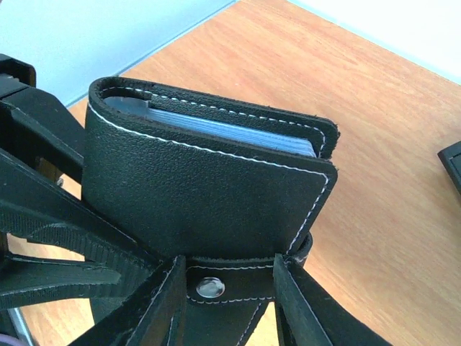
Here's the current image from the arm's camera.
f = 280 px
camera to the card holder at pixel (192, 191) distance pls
78mm
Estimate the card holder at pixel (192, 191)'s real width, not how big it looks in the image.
68mm
